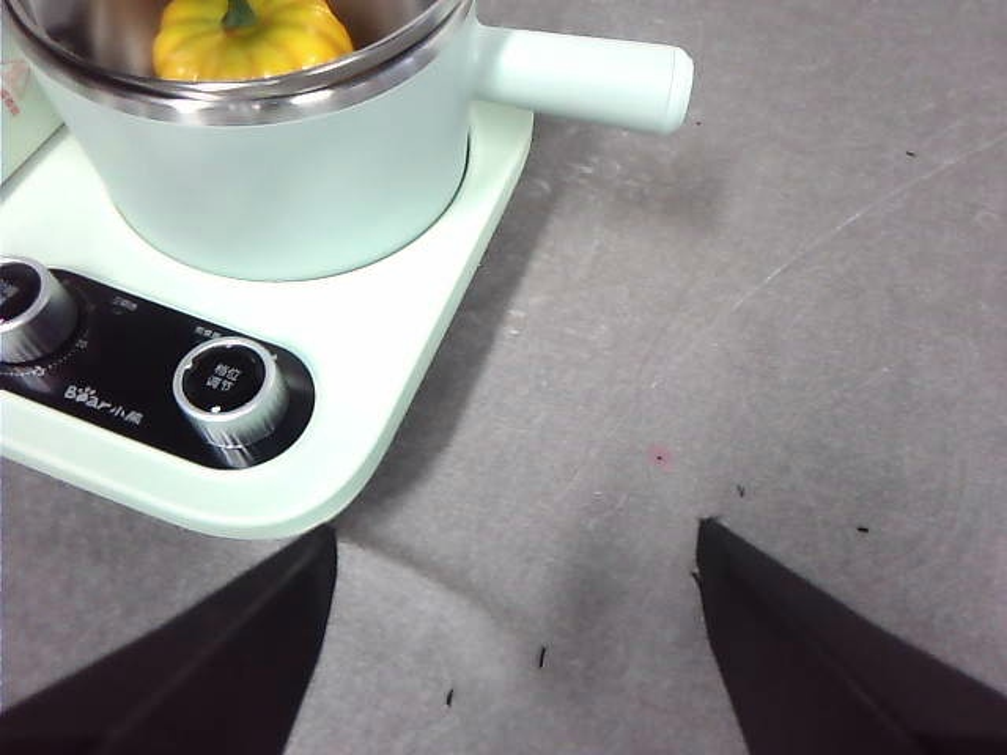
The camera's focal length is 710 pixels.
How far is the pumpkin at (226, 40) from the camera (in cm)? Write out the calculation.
Real size ~ 7.5 cm
Endpoints: (153, 40), (351, 40)
Size in pixels = 351 - 153 = 198 px
Depth = focal length * real size / size in pixels = 710 * 7.5 / 198 = 26.9 cm
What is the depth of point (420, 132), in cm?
25.1
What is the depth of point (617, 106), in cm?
26.7
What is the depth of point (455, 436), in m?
0.314
